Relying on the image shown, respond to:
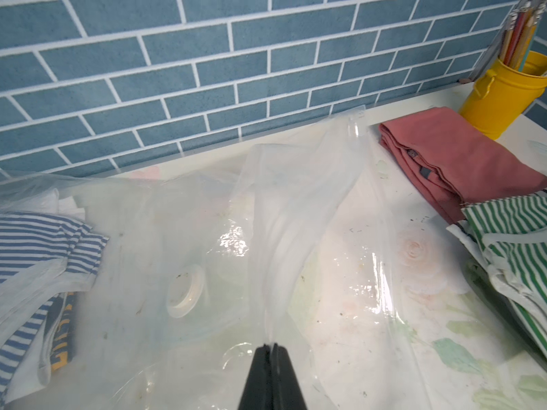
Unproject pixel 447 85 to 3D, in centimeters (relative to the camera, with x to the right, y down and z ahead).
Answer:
(44.0, -28.3, 59.6)

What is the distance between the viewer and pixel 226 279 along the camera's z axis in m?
0.30

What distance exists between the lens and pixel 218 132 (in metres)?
0.45

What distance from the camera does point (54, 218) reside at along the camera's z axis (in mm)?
345

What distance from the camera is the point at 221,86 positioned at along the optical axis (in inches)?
15.25

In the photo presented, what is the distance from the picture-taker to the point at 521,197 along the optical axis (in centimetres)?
30.9

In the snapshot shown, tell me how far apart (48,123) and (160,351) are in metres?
0.34

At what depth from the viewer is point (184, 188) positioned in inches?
15.31

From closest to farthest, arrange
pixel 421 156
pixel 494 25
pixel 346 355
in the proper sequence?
pixel 346 355, pixel 421 156, pixel 494 25

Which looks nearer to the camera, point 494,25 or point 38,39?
point 38,39

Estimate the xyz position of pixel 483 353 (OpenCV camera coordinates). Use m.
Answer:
(0.244, 0.162, 0.264)

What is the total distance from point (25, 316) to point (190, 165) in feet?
0.93

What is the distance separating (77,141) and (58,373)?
30.2 cm

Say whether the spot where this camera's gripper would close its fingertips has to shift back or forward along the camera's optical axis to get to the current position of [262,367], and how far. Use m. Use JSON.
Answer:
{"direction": "back", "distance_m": 0.017}

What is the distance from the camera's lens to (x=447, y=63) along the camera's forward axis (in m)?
0.54

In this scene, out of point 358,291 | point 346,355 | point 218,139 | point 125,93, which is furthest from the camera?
point 218,139

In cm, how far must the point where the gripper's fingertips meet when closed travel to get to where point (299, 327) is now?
19.6

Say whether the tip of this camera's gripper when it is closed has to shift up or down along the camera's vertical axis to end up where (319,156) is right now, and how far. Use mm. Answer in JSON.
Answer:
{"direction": "up", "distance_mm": 136}

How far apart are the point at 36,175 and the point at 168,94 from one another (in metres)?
0.24

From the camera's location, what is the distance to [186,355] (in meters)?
0.26

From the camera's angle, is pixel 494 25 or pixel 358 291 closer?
pixel 358 291

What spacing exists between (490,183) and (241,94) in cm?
43.2

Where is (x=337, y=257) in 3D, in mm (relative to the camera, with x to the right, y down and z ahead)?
(90, 70, 322)

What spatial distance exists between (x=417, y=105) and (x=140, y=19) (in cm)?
54.8

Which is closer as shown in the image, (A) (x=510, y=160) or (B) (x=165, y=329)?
(B) (x=165, y=329)

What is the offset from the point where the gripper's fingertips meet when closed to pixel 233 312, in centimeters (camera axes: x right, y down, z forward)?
(-4.9, 7.1, 18.6)

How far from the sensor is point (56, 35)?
0.26 m
